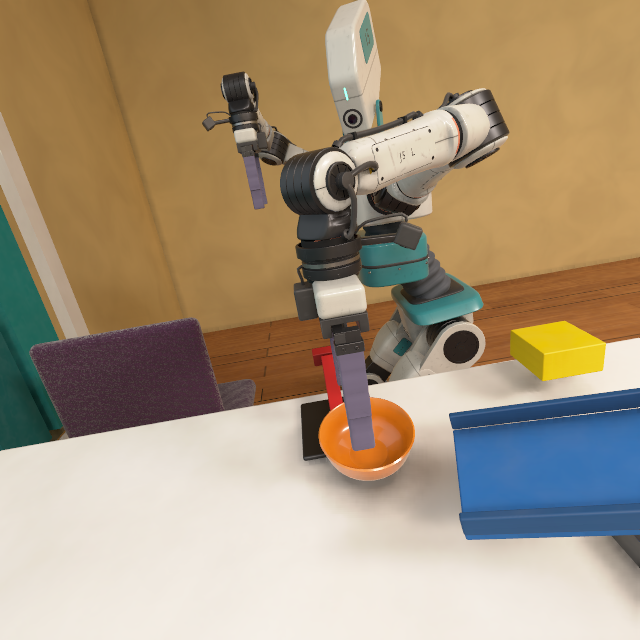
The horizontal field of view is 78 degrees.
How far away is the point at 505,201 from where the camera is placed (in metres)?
3.125

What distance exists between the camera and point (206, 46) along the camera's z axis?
103.35 inches

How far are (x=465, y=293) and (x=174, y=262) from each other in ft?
8.365

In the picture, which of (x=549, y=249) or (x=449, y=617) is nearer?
(x=449, y=617)

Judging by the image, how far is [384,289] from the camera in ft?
10.855

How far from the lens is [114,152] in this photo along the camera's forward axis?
250.9 cm

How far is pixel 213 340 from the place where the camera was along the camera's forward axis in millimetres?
3138

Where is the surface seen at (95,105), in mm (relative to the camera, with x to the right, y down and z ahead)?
(-1337, -1278, 2361)

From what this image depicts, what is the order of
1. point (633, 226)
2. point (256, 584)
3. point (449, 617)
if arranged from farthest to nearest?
point (633, 226) → point (256, 584) → point (449, 617)

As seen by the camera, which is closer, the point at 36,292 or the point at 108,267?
the point at 36,292

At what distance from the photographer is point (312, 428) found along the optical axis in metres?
0.612

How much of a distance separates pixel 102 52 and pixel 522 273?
3.496 m

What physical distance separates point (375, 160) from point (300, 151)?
2.943 feet

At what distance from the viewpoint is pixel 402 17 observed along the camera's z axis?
8.685 ft

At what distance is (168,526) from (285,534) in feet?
0.500

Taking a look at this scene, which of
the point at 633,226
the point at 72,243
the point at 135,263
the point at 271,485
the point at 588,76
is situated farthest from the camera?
the point at 633,226

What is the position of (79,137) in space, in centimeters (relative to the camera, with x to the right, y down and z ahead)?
(-128.1, -97.2, 211.1)

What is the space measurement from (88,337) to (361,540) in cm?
78.5

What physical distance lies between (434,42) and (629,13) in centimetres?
136.9

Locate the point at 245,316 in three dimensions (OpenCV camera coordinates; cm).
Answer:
(-62.1, -2.9, 330.4)

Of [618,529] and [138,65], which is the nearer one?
[618,529]

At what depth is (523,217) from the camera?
318.0 cm

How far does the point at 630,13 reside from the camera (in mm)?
2734
